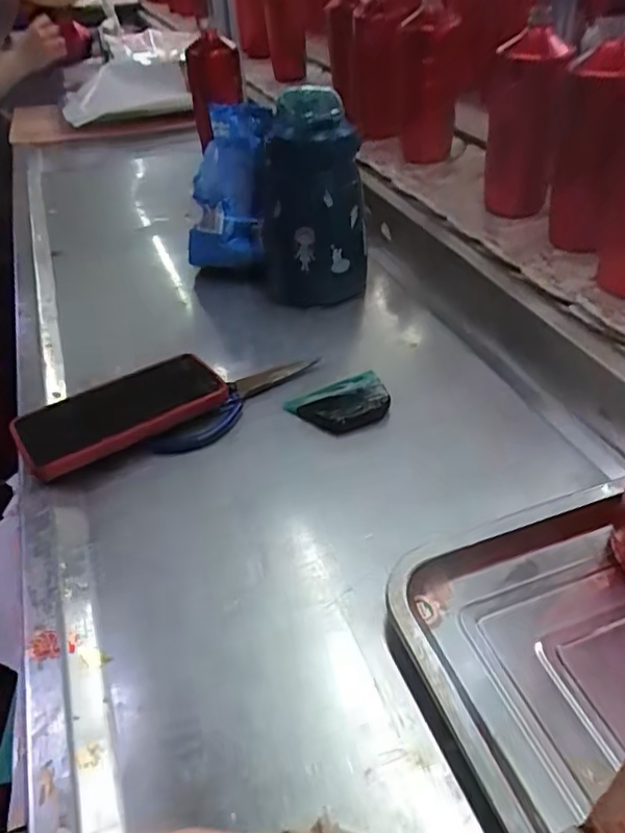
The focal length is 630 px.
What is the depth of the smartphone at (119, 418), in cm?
52.8
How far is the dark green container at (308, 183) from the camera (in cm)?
68.1
